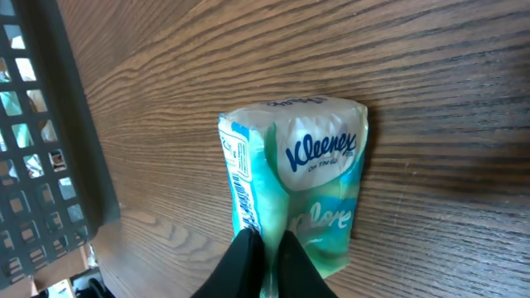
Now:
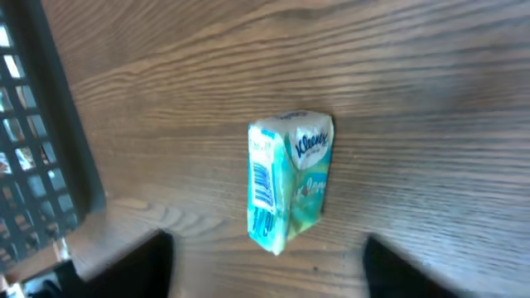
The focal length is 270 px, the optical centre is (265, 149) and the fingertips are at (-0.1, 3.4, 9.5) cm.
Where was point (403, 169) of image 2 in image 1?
[509, 197]
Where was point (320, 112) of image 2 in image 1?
[349, 100]
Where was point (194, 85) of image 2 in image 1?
[193, 78]
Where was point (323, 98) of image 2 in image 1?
[361, 81]
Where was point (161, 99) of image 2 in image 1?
[161, 98]
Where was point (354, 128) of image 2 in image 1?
[412, 127]
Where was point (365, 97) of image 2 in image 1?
[434, 73]
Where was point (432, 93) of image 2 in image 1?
out of view
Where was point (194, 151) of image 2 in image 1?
[197, 160]
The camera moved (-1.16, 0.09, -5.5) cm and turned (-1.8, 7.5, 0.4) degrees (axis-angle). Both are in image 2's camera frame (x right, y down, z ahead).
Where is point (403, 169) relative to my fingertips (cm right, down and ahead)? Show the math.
Same point in image 1: (509, 197)
Lens distortion: small
Corrected for the turn = (509, 197) rotated by (1.8, -7.5, -0.4) degrees = (451, 183)
Shift in x = 451 - 403 = 48 px
Pixels from centre = 451 - 265 = 186 px
Depth = (focal length * move right - pixels from centre * move ahead) / shift = (270 * (-1.16) - 186 * (-5.5)) / 48 = (-313.2 - (-1023)) / 48 = 709.8 / 48 = 14.8 cm
Right of the camera = (x - centre x) * depth / focal length = (403 - 265) * 14.8 / 270 = 7.6 cm
Down from the camera = (y - centre y) * depth / focal length = (169 - 149) * 14.8 / 270 = 1.1 cm
From the fingertips = (right, down, depth) - fingertips = (7.6, 1.1, 14.8) - (-0.1, 3.4, 9.5) = (7.7, -2.3, 5.3) cm
Between the fingers? no
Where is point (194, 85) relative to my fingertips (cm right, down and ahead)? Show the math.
Same point in image 1: (193, 78)
Lens distortion: small
Corrected for the turn = (193, 78) rotated by (1.8, -7.5, -0.4) degrees = (152, 66)
Shift in x = 152 - 194 = -42 px
Pixels from centre = 152 - 265 = -113 px
Depth = (focal length * move right - pixels from centre * move ahead) / shift = (270 * (-1.16) - (-113) * (-5.5)) / (-42) = (-313.2 - 621.5) / (-42) = -934.7 / (-42) = 22.3 cm
Right of the camera = (x - centre x) * depth / focal length = (194 - 265) * 22.3 / 270 = -5.9 cm
Down from the camera = (y - centre y) * depth / focal length = (85 - 149) * 22.3 / 270 = -5.3 cm
From the fingertips = (right, down, depth) - fingertips = (-5.9, -5.3, 22.3) - (-0.1, 3.4, 9.5) = (-5.8, -8.7, 12.8) cm
Between the fingers? no
